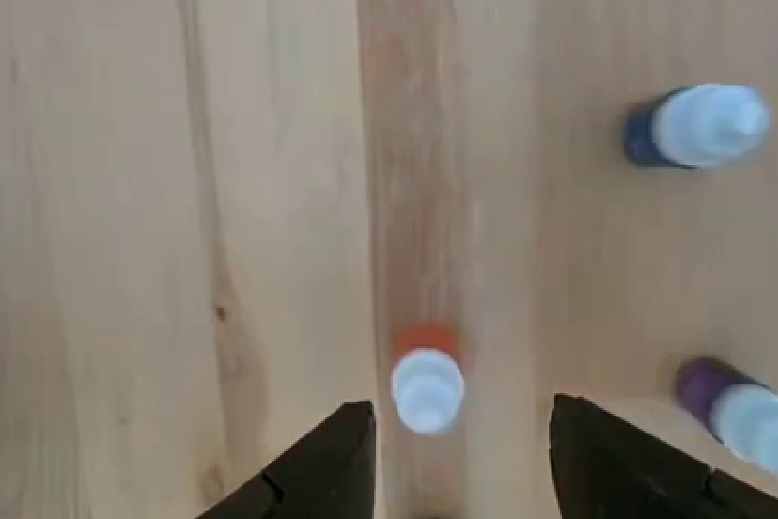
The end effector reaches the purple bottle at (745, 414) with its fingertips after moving 7.3 cm right, 1.9 cm down and 3.3 cm forward.
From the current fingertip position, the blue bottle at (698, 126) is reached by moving 5.4 cm right, 4.7 cm up and 4.0 cm forward.
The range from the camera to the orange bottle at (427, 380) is 14.9 cm.
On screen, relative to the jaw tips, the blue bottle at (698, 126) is higher.
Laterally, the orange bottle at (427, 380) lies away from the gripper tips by 0.4 cm left.
